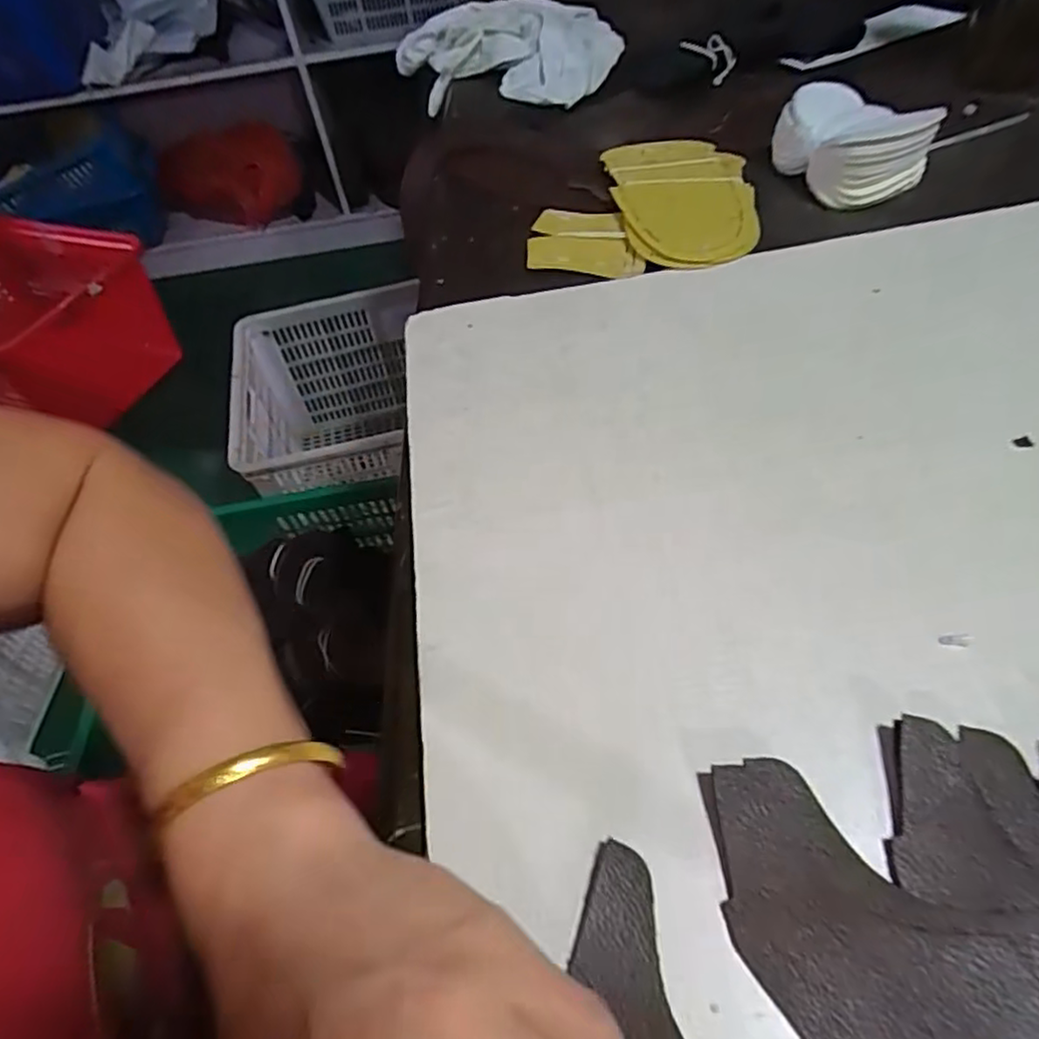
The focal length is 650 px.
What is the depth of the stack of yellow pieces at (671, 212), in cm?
48.9
